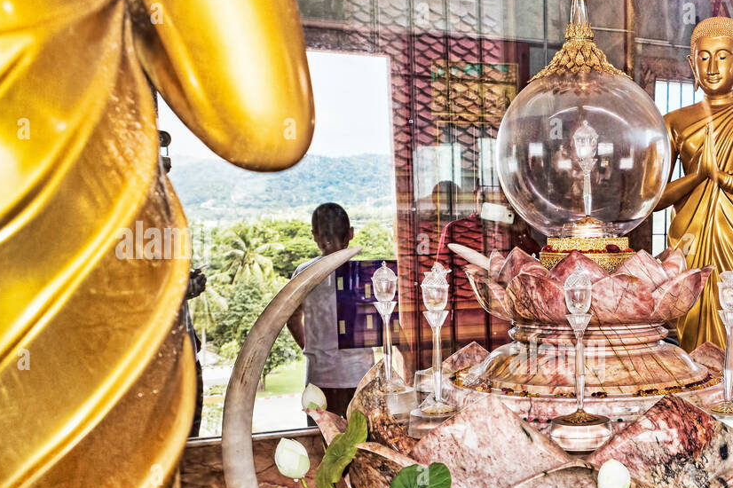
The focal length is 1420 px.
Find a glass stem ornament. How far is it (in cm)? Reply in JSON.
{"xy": [437, 321], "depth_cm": 329.0}
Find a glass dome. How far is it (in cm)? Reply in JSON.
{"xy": [583, 140], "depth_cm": 321.4}
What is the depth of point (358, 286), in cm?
328.2
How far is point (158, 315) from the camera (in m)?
2.178
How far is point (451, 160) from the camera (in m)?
4.520
